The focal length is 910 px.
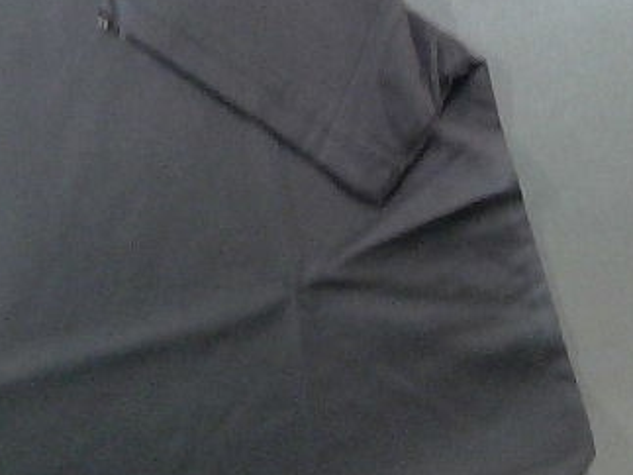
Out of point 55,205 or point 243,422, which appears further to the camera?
point 55,205

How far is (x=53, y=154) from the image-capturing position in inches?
17.66

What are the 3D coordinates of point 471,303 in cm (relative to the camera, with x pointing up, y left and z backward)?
(-2.8, -6.7, -39.2)

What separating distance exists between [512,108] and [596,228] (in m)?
0.064

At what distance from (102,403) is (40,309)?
54mm

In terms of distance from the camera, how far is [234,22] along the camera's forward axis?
0.435 meters

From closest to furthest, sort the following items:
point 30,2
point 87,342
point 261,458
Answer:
point 261,458 < point 87,342 < point 30,2

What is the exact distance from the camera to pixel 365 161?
0.411 m

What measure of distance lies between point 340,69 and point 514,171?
95 millimetres

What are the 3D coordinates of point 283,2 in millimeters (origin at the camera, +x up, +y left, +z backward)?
(113, 16, -431)

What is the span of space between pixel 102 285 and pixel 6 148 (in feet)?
0.287

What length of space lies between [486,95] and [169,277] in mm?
167

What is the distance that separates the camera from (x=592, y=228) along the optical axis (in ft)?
1.259

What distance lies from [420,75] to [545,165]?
0.071 metres

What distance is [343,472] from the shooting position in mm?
396

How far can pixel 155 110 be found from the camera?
1.440 feet

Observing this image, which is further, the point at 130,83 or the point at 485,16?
the point at 130,83

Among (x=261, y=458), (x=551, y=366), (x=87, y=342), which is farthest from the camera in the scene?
(x=87, y=342)

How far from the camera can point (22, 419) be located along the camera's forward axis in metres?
0.434

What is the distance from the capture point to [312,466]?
1.311 ft

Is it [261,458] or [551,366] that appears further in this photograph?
[261,458]

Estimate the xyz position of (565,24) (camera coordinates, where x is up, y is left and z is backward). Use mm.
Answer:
(96, -113, -397)

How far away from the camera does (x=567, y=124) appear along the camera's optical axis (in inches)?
15.41
